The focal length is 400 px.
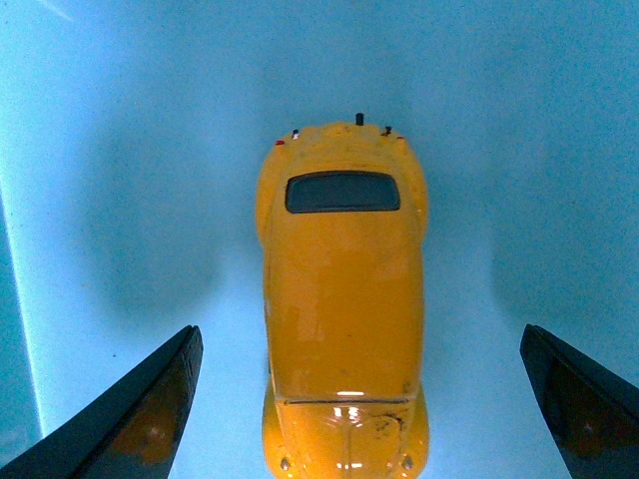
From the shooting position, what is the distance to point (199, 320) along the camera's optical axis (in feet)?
0.396

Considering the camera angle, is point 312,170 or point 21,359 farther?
point 21,359

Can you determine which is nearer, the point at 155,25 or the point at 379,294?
the point at 379,294

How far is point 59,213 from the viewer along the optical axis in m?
0.122

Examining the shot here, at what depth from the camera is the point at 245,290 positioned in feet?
0.394

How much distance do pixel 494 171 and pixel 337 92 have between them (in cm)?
5.2

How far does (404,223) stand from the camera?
8.5 centimetres

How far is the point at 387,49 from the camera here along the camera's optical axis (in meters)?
0.119

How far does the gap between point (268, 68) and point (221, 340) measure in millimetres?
84

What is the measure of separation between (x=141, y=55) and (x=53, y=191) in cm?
5.0

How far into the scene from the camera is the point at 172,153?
121mm

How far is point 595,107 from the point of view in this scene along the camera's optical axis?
0.117 metres

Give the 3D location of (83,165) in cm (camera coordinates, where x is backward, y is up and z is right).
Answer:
(-12.2, 2.5, -7.3)

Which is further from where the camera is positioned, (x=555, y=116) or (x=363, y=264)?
(x=555, y=116)

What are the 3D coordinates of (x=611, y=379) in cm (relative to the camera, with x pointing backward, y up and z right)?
(-7.8, -2.7, 5.8)

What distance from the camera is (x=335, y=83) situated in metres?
0.119

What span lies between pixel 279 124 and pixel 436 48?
52mm
